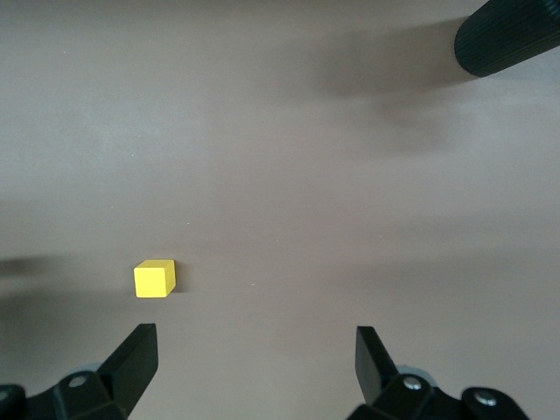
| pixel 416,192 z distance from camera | 56 cm |
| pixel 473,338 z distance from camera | 59 cm |
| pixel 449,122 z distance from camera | 54 cm |
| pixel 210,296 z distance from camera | 59 cm |
